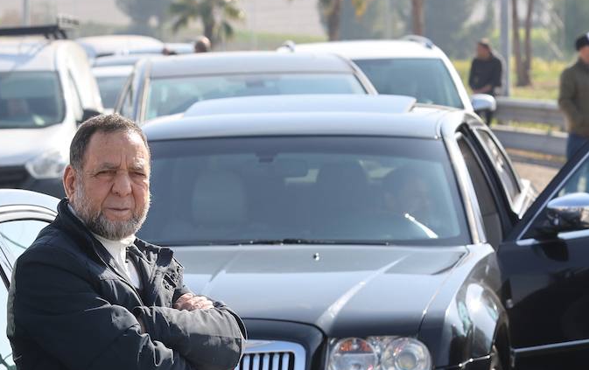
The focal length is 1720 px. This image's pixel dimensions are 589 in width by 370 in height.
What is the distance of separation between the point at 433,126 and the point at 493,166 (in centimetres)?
68

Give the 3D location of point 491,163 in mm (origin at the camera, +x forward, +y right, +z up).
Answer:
(8233, 937, 103)

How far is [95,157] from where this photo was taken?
12.5ft

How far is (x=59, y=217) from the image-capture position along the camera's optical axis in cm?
376

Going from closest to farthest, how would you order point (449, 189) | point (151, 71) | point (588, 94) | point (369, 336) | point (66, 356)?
1. point (66, 356)
2. point (369, 336)
3. point (449, 189)
4. point (151, 71)
5. point (588, 94)

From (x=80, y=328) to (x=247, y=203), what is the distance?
3.83 meters

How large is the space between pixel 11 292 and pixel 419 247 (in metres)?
3.55

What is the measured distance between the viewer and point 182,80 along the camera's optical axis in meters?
12.3

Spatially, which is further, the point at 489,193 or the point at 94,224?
the point at 489,193

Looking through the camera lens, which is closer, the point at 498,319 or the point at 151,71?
the point at 498,319

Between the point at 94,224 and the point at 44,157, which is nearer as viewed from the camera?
the point at 94,224

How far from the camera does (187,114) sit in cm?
830

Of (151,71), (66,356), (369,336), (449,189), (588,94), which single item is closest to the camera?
(66,356)

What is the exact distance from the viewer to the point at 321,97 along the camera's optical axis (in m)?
8.52

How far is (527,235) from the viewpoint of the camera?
7287 mm

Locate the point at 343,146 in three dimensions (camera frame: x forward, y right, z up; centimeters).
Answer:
(748, 21, 17)

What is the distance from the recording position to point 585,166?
25.4 feet

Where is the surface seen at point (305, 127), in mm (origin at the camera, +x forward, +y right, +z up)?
(7654, 50, 256)

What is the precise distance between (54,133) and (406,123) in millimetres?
7940

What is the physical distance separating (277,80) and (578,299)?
215 inches

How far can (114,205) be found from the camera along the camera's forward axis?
12.4 ft

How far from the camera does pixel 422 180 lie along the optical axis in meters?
7.36

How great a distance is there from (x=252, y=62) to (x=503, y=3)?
2326 cm
